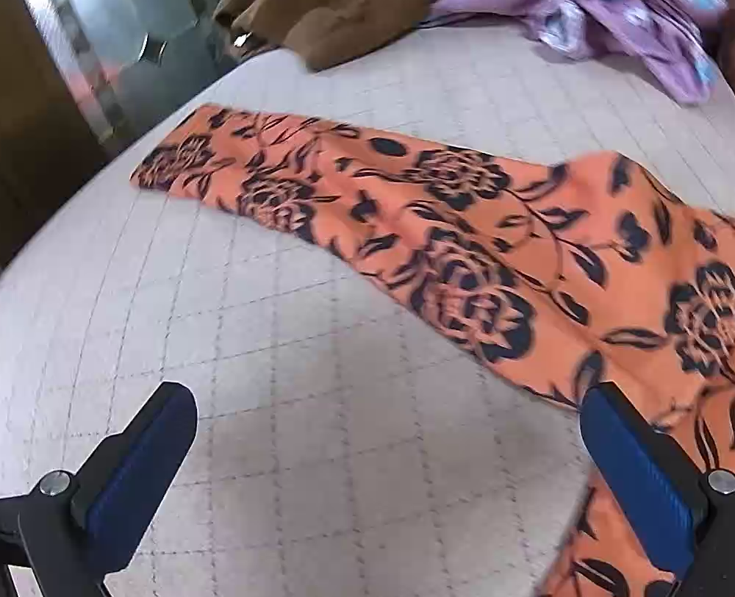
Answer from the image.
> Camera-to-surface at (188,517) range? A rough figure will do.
19 centimeters
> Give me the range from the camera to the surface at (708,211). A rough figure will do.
23 centimeters
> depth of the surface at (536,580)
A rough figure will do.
15 centimeters
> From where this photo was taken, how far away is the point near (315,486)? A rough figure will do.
20 centimeters
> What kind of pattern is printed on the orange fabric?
Floral
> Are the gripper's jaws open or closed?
Open
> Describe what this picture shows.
A gripper with two blue-padded fingers is over a pale surface with a grid of lines, where an orange fabric with dark flowers lies near brown and purple cloths.
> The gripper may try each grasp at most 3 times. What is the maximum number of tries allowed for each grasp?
3 tries
